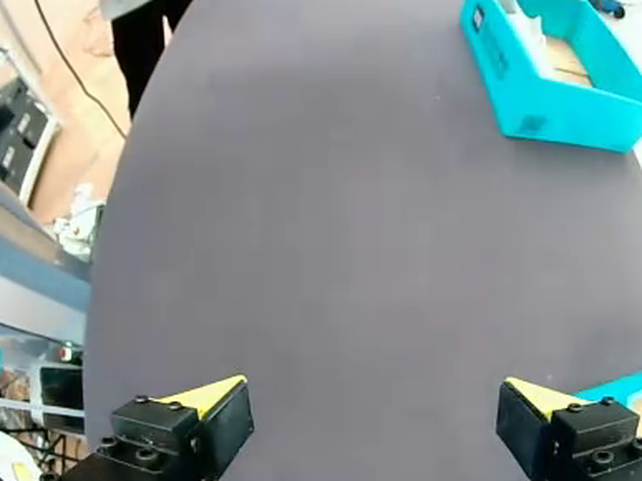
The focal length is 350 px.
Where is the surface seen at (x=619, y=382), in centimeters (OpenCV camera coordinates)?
(39.3, 19.1, 31.1)

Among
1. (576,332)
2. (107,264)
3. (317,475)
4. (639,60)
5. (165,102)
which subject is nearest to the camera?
(317,475)

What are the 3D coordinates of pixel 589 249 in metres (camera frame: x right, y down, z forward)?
(0.400, 0.009, 0.412)

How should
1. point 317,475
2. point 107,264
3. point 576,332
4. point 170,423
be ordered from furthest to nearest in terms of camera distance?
point 107,264, point 576,332, point 317,475, point 170,423

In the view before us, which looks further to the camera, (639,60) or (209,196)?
(639,60)

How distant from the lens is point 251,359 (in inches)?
15.54

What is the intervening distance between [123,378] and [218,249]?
8.81 inches

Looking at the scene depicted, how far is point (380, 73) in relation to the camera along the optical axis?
0.557m

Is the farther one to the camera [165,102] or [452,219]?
[165,102]

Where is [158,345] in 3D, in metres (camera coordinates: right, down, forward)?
(-0.216, 0.132, 0.406)

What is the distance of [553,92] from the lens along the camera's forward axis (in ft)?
1.252

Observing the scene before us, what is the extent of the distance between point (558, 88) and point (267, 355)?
1.727 ft

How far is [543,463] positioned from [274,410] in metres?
0.351

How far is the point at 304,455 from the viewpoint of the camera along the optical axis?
13.68 inches

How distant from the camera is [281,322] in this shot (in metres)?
0.409

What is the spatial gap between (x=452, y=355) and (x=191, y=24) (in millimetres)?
856

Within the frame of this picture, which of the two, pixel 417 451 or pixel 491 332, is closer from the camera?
pixel 417 451

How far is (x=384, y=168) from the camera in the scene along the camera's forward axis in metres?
0.481

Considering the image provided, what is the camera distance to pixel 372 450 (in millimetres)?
344

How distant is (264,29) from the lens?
63.4 centimetres

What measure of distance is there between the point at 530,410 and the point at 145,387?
1.464 ft

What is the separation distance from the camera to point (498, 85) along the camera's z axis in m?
0.488

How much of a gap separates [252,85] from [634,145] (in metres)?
0.722
